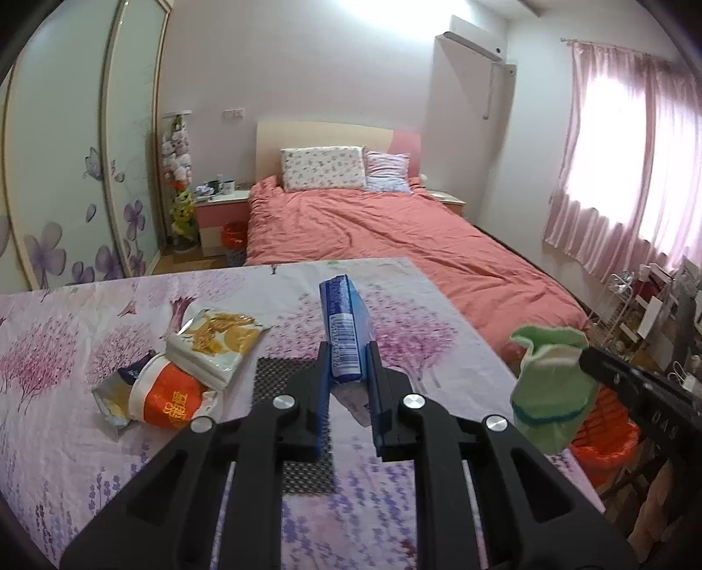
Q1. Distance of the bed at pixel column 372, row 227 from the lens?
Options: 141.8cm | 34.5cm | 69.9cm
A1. 141.8cm

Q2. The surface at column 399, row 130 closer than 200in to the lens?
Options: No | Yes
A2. Yes

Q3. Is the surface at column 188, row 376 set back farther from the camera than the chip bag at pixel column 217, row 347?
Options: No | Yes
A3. No

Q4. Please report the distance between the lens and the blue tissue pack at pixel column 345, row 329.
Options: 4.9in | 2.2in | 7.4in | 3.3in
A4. 4.9in

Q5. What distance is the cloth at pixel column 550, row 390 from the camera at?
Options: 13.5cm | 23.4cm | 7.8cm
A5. 13.5cm

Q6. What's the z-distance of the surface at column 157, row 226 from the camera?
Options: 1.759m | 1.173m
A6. 1.759m

